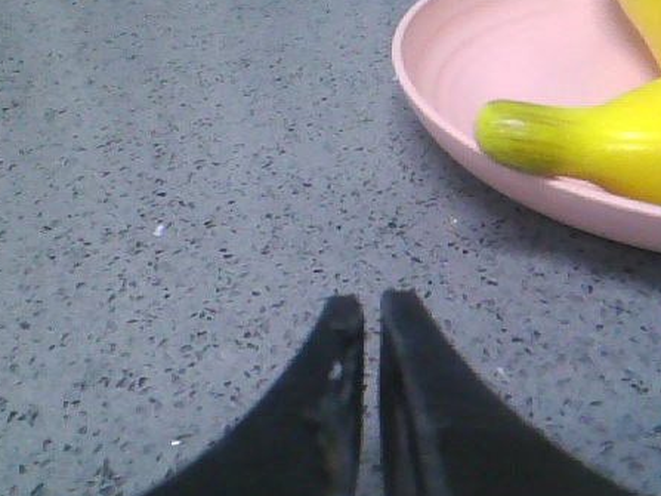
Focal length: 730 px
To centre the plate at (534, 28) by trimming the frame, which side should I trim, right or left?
Left.

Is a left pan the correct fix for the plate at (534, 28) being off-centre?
No.

